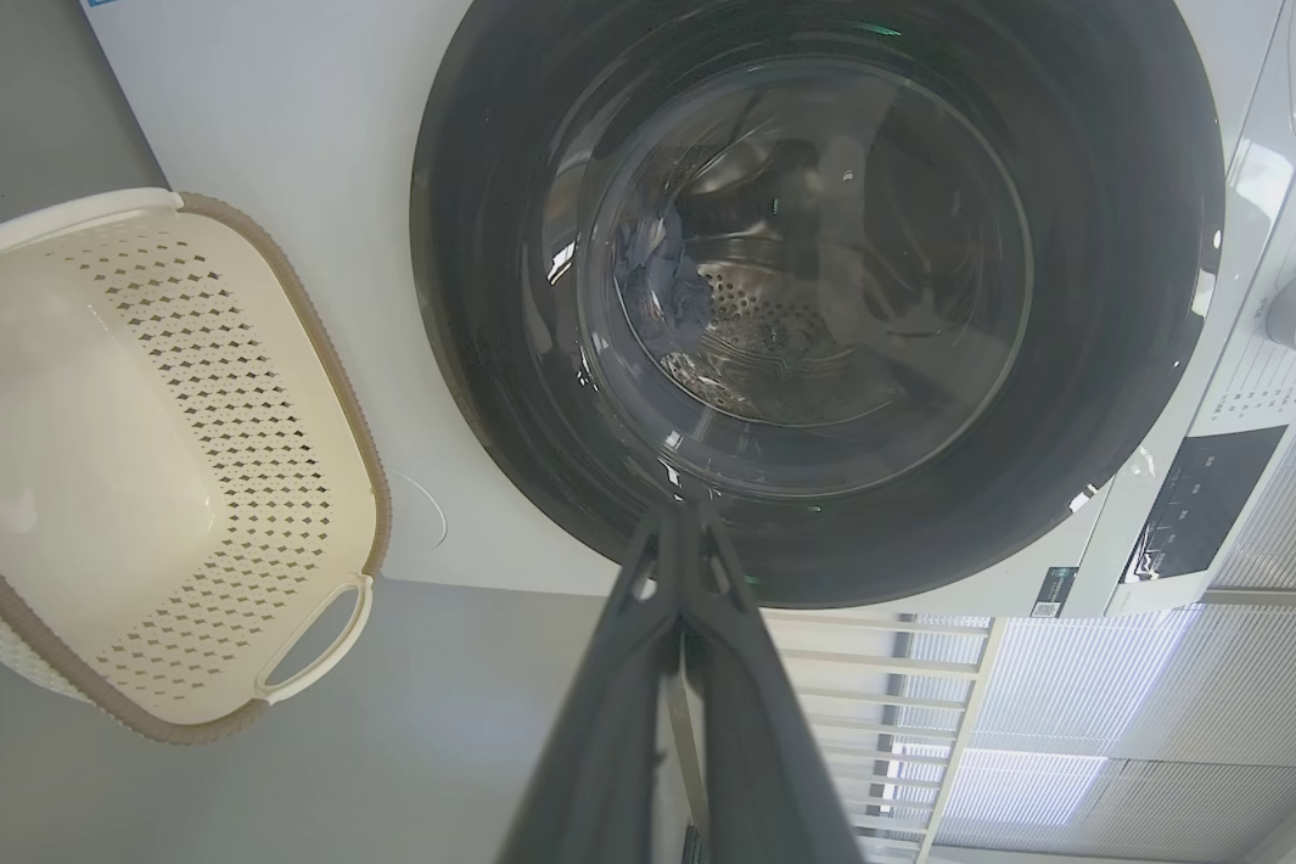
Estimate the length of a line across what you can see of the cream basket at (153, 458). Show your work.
True span ≈ 28.3 cm
Opposite edges: (153, 190), (153, 738)
Span in pixels = 738 - 190 = 548 px
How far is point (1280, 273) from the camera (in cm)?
32.8
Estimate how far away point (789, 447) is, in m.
0.478
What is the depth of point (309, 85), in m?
0.346
